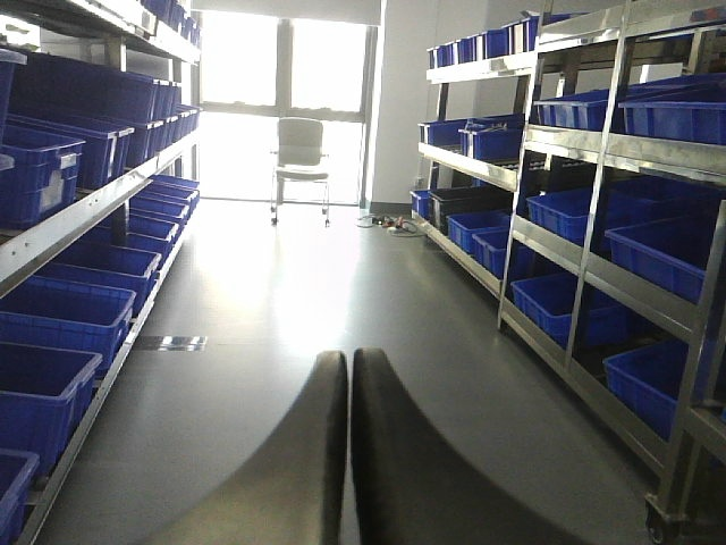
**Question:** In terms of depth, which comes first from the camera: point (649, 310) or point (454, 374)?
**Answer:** point (649, 310)

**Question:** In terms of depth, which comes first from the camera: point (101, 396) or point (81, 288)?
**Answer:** point (101, 396)

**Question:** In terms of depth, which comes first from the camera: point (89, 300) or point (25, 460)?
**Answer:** point (25, 460)

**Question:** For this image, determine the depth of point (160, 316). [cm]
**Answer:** roughly 265 cm

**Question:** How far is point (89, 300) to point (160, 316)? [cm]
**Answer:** roughly 79 cm

